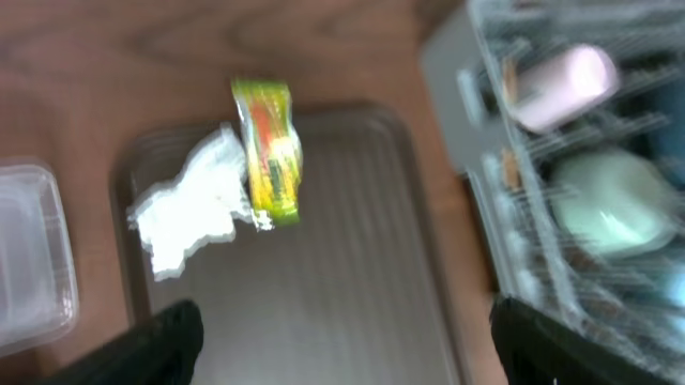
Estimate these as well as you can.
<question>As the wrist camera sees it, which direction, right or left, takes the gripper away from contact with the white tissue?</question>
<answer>right</answer>
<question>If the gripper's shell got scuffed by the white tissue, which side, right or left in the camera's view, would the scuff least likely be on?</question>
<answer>right</answer>
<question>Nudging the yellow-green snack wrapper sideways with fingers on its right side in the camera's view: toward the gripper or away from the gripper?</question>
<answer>away from the gripper</answer>
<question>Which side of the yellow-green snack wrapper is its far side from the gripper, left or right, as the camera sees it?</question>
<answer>left</answer>
